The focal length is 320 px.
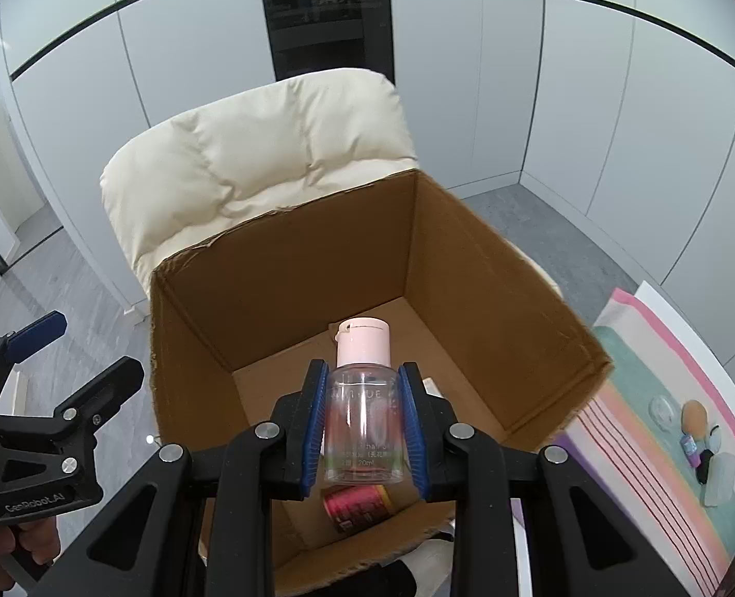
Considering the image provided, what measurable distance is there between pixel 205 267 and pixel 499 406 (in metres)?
0.348

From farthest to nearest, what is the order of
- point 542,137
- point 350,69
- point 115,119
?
1. point 542,137
2. point 115,119
3. point 350,69

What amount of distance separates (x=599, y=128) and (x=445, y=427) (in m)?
1.379

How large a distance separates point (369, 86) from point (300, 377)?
1.512 ft

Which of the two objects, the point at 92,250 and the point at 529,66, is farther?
the point at 529,66

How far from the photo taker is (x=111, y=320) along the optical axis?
0.971m

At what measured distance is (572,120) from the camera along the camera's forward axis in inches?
38.02

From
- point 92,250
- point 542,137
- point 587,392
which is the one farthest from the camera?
point 542,137

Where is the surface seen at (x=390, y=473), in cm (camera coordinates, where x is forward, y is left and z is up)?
(10.4, -0.9, -6.5)

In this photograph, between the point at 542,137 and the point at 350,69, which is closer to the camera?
the point at 350,69

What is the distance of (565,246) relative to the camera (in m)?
1.143

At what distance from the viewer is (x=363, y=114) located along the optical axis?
1.459 ft

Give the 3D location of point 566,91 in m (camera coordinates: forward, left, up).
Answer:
(0.908, -0.835, 0.847)

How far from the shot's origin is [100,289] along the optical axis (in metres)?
1.092

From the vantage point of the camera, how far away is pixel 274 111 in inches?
15.96

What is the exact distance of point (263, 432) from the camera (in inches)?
2.92

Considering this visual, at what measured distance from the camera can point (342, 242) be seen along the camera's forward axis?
335 millimetres

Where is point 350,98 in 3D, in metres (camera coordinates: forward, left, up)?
(0.436, 0.026, 0.320)

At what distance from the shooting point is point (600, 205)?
103.2 centimetres

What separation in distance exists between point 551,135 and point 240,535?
5.141 feet

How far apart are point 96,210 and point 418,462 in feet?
3.553

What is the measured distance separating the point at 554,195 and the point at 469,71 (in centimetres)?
72.0

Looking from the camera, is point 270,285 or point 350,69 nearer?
point 270,285
